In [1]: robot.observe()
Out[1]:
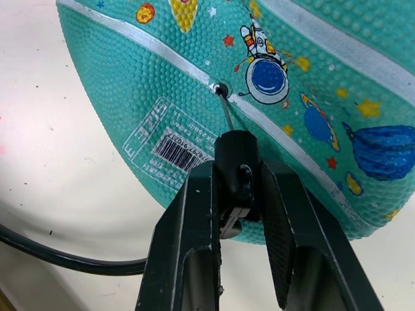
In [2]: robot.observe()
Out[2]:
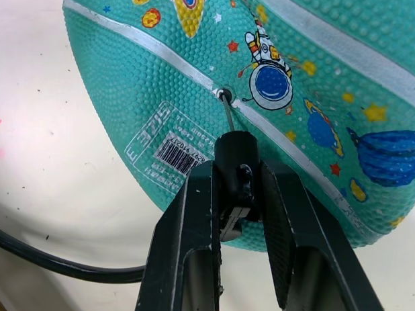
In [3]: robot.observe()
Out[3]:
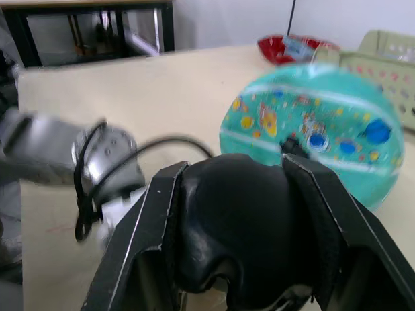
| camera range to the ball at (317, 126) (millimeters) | 235 |
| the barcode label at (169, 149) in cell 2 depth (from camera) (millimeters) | 121 |
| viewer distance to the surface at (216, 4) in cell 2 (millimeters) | 104 |
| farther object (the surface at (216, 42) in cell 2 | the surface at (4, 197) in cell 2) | surface at (4, 197) in cell 2 |
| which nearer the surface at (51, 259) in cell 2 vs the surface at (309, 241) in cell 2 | surface at (309, 241) in cell 2 |
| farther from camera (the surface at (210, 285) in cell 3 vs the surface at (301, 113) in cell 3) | surface at (301, 113) in cell 3 |
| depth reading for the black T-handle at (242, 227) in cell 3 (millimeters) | 66 |
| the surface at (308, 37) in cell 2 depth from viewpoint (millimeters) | 69 |
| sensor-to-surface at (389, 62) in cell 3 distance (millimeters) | 406 |
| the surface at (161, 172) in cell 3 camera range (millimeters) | 81 |
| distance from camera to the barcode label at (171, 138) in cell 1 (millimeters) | 124 |
